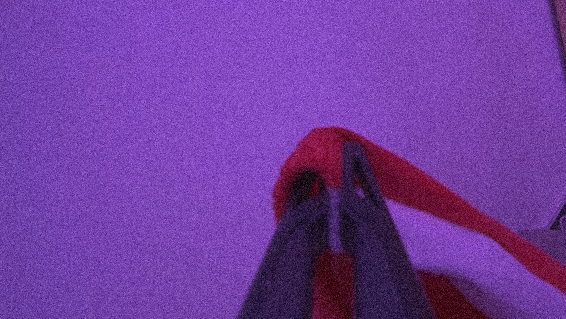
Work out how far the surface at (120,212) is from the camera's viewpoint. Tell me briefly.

13.7 inches from the camera.

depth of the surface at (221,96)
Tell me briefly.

Roughly 15.3 inches from the viewpoint.

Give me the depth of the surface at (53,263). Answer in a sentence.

I'd estimate 12.6 inches.

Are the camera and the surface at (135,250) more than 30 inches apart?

No.

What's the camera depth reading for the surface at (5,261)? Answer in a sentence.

I'd say 12.2 inches.

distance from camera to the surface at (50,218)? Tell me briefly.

Approximately 12.6 inches.

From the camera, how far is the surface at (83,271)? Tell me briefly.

13.0 inches or so.

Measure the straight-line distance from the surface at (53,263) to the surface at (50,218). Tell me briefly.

Somewhere around 1.5 inches.

